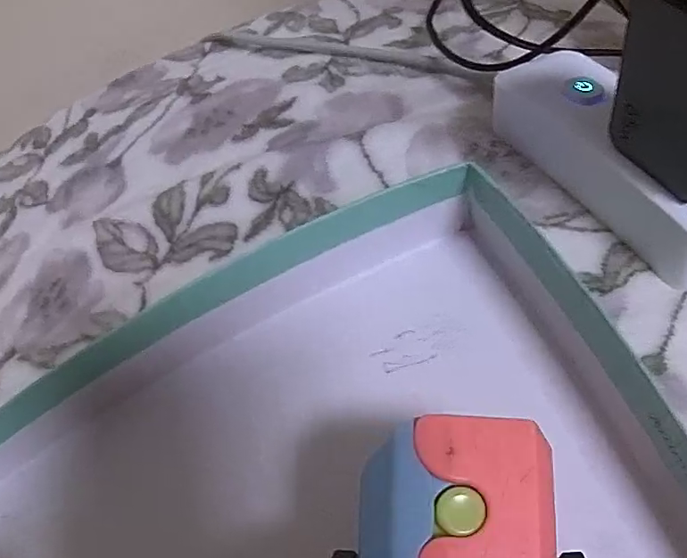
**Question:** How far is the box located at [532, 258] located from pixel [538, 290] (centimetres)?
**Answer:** 1 centimetre

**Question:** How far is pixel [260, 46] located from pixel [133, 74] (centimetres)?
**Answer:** 10 centimetres

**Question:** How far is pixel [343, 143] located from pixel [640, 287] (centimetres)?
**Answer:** 14 centimetres

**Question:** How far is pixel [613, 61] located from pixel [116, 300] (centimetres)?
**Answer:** 26 centimetres

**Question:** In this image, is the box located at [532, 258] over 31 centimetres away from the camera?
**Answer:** No

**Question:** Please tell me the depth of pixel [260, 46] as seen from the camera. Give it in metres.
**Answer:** 0.33 metres

